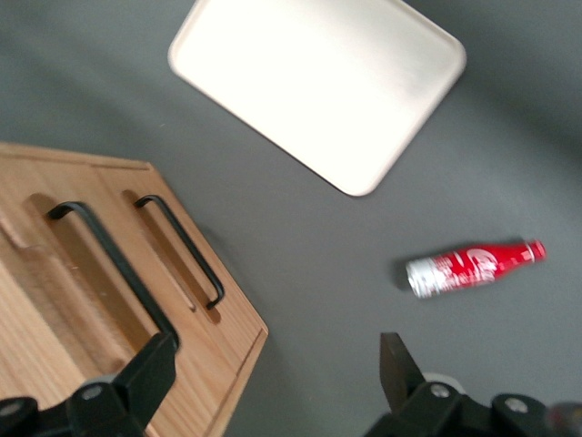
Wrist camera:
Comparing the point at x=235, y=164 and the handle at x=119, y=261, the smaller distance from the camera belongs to the handle at x=119, y=261.
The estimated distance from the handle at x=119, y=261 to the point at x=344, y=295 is 35.1 cm.
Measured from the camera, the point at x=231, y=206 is 56.2 cm away.
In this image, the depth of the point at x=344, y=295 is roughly 55.8 cm.
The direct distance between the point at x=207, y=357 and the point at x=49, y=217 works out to 21.0 cm.
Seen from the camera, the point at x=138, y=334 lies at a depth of 29.9 cm.
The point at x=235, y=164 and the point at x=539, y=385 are 58.8 cm apart.
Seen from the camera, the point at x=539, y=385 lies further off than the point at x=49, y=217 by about 24.4 cm.
